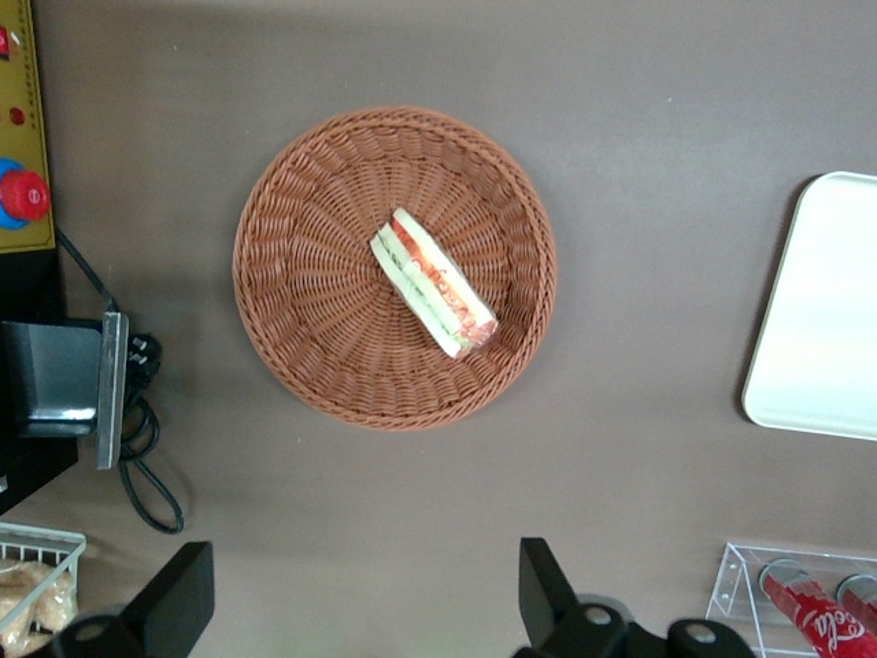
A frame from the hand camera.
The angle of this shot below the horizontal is 77°.
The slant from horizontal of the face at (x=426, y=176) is 4°.
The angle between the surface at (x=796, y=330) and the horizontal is 1°.
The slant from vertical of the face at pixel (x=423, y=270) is 50°.
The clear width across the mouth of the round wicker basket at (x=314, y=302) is 27 centimeters.
